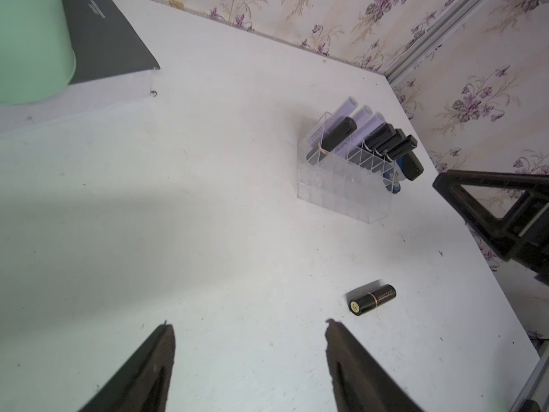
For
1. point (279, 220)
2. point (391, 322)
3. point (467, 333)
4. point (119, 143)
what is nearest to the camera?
point (119, 143)

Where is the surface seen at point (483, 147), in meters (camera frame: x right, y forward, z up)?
(0.526, 0.640, 0.139)

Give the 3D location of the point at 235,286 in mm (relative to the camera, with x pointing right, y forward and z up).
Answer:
(-43, 246, -81)

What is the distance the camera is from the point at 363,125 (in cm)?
33.1

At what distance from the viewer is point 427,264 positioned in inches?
17.64

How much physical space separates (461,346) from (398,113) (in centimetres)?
51.1

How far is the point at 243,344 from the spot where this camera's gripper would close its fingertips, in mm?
158

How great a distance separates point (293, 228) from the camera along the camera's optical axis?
318mm

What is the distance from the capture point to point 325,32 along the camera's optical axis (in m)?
0.57

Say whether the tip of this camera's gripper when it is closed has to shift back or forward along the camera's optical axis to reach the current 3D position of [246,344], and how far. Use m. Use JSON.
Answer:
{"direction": "forward", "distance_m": 0.135}

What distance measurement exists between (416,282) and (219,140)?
15.04 inches

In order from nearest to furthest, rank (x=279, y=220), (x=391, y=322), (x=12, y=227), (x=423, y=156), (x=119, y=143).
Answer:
1. (x=12, y=227)
2. (x=119, y=143)
3. (x=279, y=220)
4. (x=391, y=322)
5. (x=423, y=156)

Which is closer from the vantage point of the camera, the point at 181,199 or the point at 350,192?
the point at 181,199

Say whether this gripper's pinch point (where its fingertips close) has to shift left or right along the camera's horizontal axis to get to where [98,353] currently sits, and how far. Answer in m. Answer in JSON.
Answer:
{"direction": "left", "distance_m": 0.128}

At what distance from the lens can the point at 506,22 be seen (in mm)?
590

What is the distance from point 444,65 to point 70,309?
927 mm

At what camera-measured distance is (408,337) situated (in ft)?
1.16

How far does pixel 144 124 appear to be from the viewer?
259 mm

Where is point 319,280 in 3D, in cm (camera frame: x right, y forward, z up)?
(5.7, 30.8, -9.0)

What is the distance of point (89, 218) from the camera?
0.20 meters

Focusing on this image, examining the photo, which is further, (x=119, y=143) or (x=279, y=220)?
(x=279, y=220)

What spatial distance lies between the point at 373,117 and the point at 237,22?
13.71 inches

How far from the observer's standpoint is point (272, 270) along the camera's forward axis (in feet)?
0.91

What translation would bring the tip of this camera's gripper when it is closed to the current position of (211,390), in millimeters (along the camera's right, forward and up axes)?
(-47, 106, -103)

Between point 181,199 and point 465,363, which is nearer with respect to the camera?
point 181,199

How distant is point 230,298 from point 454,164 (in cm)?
73.1

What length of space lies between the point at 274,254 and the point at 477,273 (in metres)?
0.50
